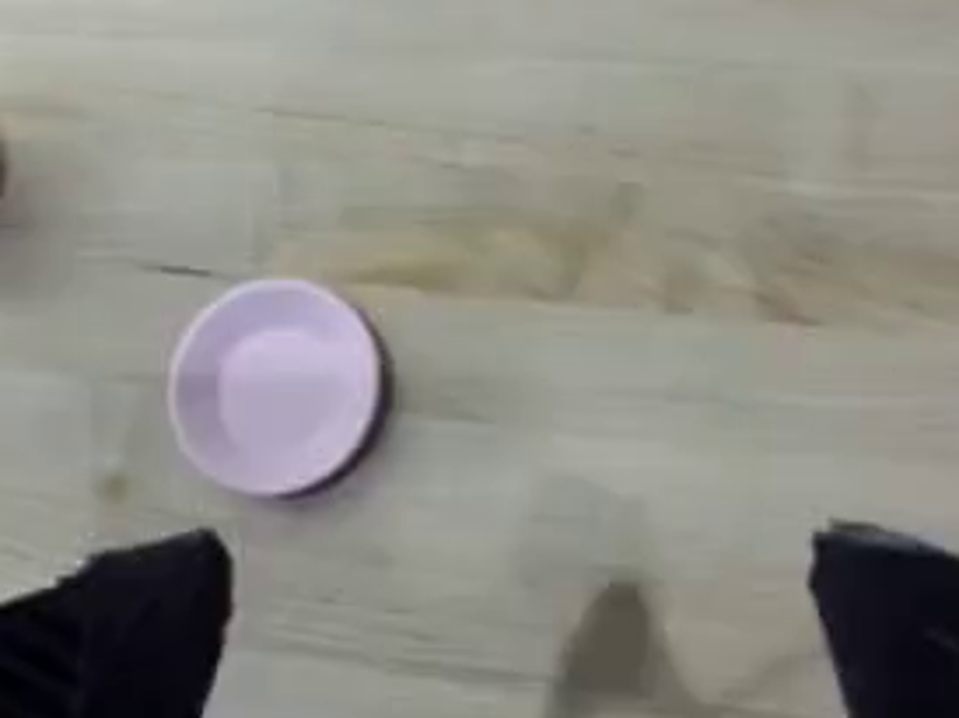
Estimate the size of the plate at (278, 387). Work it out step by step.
True size ~ 7.9 cm
Edges: (278, 281), (278, 499)
Size in pixels = 499 - 281 = 218 px
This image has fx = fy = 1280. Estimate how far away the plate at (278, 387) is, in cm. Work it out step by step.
Depth = focal length * true size / size in pixels = 1280 * 7.9 / 218 = 46.4 cm
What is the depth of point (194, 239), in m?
0.486
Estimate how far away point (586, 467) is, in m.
0.445
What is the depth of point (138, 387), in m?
0.481
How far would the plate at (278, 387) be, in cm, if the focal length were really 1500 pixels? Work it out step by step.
Depth = focal length * true size / size in pixels = 1500 * 7.9 / 218 = 54.4 cm
